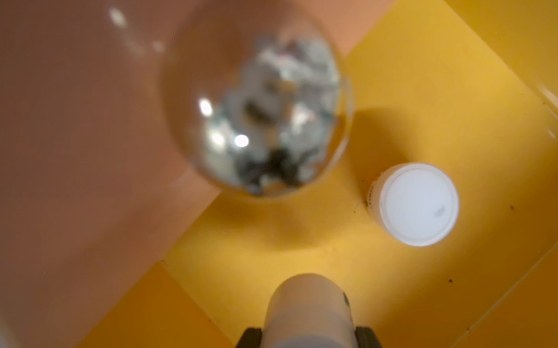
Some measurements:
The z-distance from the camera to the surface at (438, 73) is 13 centimeters.
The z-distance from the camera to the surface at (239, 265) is 15 centimeters.
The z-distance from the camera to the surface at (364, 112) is 14 centimeters.
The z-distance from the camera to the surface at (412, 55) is 13 centimeters.
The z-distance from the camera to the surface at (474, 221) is 13 centimeters.
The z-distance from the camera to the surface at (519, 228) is 12 centimeters.
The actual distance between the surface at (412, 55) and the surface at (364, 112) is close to 4 centimeters.
